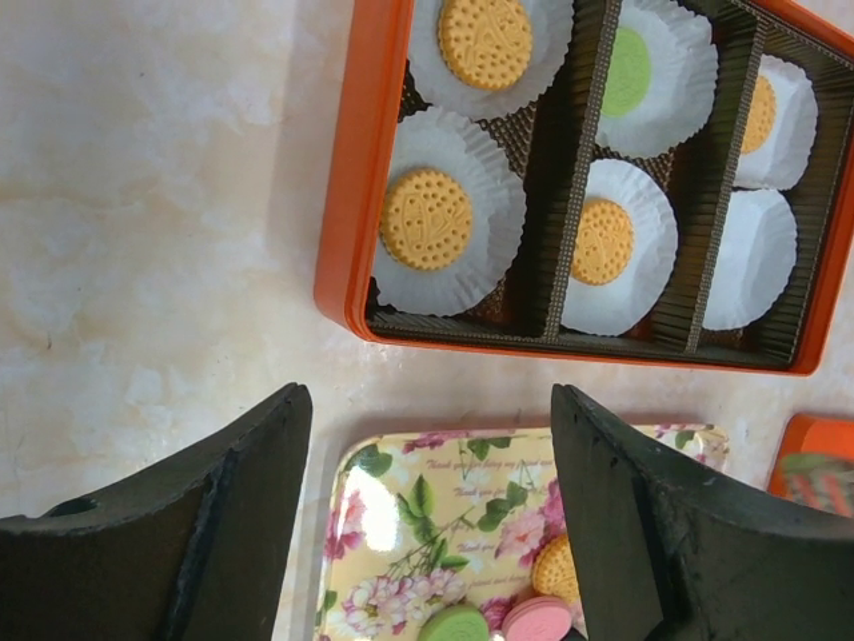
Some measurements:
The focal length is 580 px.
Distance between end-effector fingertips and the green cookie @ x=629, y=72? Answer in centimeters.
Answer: 25.3 centimeters
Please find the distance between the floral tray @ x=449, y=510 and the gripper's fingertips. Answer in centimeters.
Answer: 20.0 centimeters
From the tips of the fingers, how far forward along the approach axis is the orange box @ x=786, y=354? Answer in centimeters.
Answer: 14.8 centimeters
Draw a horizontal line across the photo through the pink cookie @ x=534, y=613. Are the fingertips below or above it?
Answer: above
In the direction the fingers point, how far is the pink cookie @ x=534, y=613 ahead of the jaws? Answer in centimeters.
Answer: 0.8 centimeters
